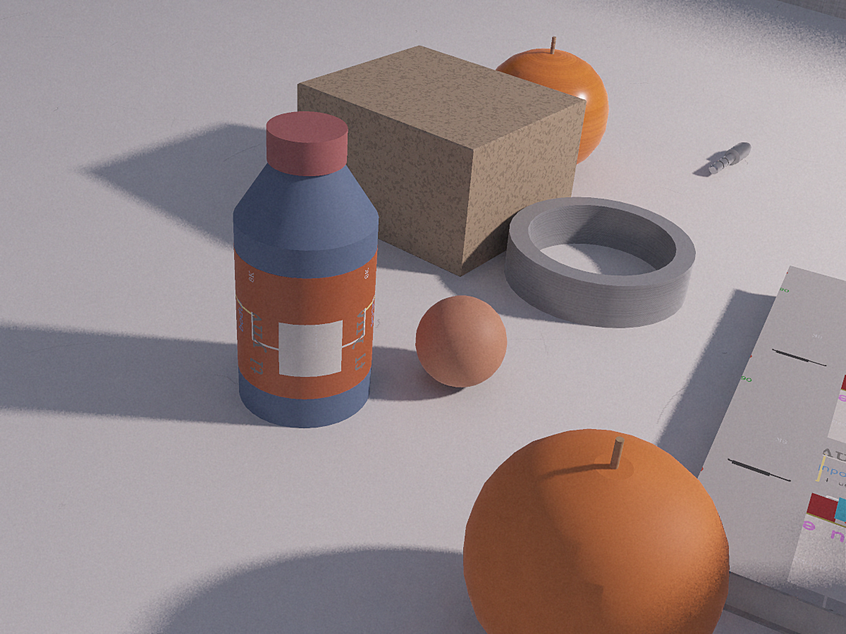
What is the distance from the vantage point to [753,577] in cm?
34.0

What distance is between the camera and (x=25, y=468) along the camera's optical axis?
386 millimetres

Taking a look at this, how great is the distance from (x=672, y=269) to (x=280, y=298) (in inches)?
8.39

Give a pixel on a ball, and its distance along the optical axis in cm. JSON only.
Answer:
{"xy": [461, 341], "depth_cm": 42.3}

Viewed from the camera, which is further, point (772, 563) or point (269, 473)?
point (269, 473)

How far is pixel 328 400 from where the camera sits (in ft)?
1.354

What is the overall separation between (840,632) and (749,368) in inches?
5.37

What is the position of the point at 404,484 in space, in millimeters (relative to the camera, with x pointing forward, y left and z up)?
(393, 7, -64)

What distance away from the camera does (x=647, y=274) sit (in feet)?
1.628

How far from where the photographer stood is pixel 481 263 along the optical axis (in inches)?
21.26

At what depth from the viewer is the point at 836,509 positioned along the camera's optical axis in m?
0.371

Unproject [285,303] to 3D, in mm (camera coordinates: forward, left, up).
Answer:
(385, 52, 5)

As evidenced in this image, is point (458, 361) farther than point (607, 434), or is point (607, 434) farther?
point (458, 361)

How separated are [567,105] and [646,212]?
72 millimetres

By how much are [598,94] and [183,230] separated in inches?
10.12

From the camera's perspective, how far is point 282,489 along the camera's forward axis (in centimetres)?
38.6

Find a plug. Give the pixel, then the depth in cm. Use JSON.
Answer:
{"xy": [731, 157], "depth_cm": 66.9}

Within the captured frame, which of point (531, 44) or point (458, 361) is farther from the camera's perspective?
point (531, 44)

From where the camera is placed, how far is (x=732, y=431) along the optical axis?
1.332ft
